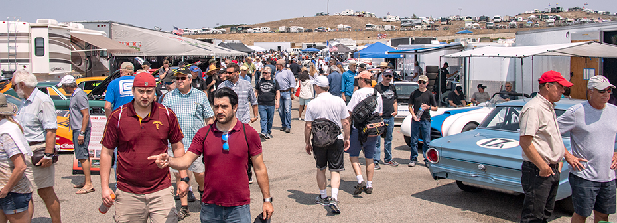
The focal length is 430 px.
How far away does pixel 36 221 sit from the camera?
4.95 metres

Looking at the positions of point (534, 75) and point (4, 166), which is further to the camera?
point (534, 75)

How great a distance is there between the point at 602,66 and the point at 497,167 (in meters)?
9.07

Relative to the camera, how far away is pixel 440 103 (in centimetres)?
1417

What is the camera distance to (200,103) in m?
4.96

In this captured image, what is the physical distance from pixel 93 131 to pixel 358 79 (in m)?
4.46

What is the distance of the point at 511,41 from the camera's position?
844 inches

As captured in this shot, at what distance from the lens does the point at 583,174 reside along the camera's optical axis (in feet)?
12.7

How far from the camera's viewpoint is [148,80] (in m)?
3.40

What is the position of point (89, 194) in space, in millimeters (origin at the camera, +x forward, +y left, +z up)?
(6023, 3077, -1163)

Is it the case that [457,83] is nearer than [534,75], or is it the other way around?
[534,75]

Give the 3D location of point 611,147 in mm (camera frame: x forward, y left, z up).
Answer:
(3926, -2778, -332)

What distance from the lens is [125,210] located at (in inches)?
133

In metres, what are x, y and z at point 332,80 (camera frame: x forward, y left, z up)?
(11.83, -0.65, 0.85)

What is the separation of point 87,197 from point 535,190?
5478 mm

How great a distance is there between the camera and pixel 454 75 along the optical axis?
799 inches

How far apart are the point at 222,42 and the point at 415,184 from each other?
101 ft

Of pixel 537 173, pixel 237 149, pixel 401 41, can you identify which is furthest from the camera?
pixel 401 41

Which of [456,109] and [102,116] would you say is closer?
[102,116]

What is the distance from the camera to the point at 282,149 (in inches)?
354

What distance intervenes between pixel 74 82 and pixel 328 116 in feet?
11.7

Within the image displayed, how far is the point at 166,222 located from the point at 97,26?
17.8 meters

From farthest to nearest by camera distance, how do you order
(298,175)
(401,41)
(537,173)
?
1. (401,41)
2. (298,175)
3. (537,173)
